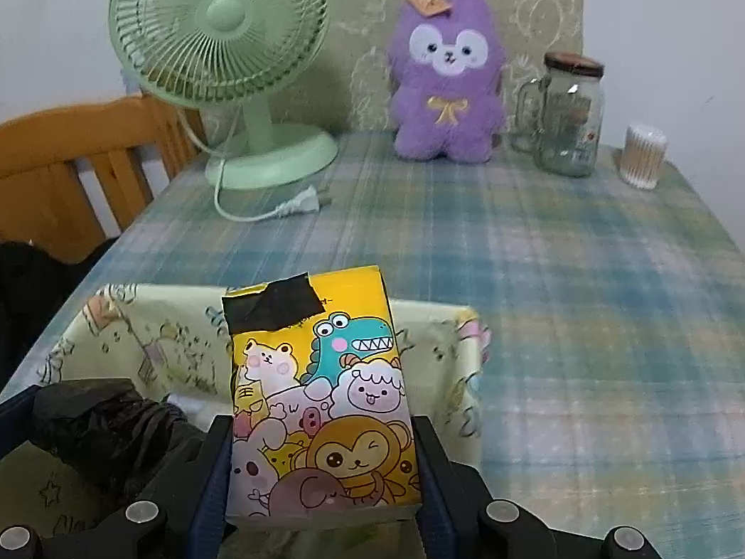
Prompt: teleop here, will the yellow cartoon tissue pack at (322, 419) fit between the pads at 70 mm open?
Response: yes

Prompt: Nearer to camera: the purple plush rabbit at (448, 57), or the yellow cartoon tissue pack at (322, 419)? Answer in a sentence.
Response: When the purple plush rabbit at (448, 57) and the yellow cartoon tissue pack at (322, 419) are compared by distance to the camera, the closer is the yellow cartoon tissue pack.

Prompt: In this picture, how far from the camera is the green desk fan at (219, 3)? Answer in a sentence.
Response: Relative to the camera, the green desk fan at (219, 3) sits at a depth of 0.309 m.

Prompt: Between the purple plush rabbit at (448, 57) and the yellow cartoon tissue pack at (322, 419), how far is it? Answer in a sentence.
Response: Measured point to point, the yellow cartoon tissue pack at (322, 419) and the purple plush rabbit at (448, 57) are 0.464 m apart.

